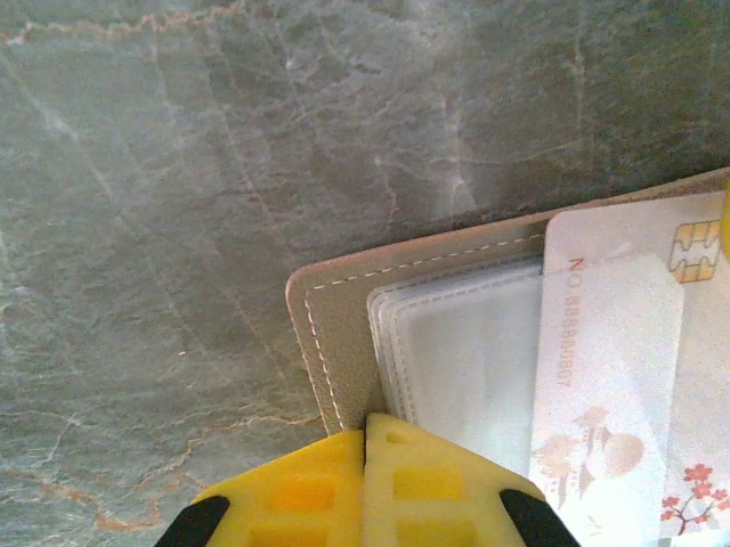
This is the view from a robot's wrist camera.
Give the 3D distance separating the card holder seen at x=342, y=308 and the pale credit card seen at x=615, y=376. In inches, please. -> 2.1
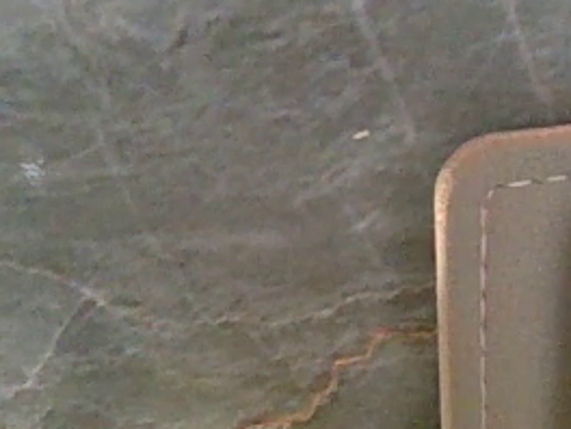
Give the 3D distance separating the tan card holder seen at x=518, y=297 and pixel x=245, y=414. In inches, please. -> 1.1
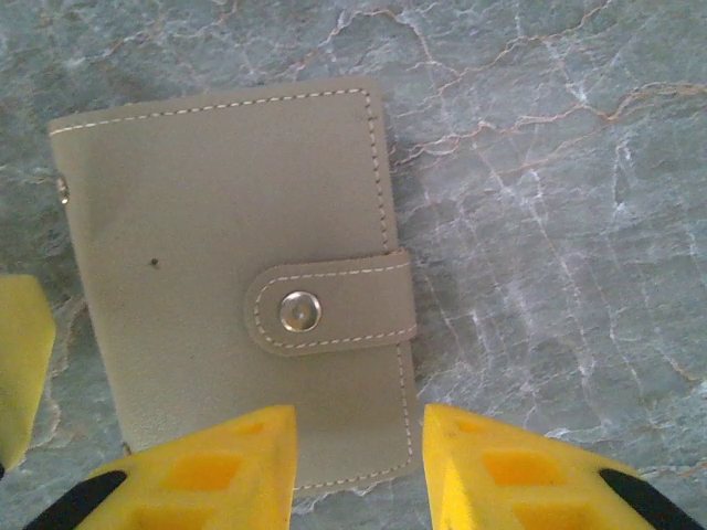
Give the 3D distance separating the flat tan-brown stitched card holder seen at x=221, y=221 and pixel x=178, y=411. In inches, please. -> 2.1
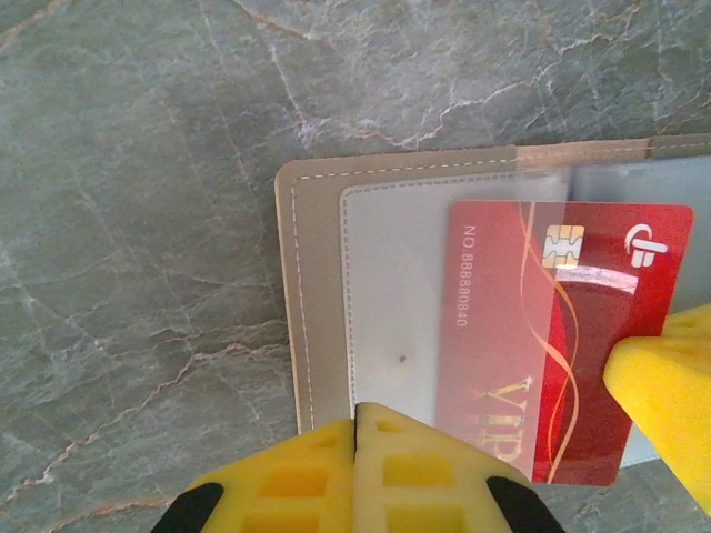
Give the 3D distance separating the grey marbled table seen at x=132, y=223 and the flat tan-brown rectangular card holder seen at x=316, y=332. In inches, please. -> 2.0
